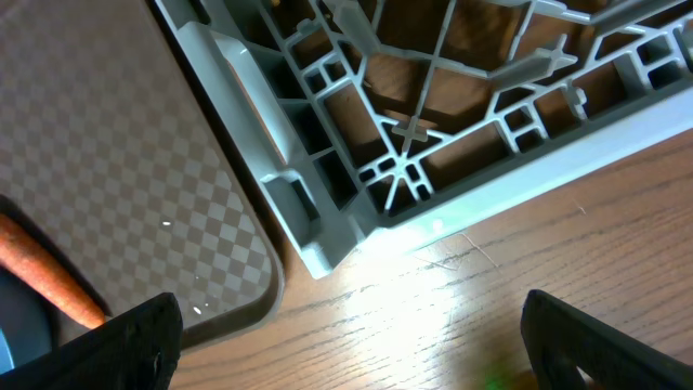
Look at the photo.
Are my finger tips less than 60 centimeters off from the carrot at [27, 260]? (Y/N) Y
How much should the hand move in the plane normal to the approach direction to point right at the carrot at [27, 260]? left 25.2 centimeters, down 9.2 centimeters
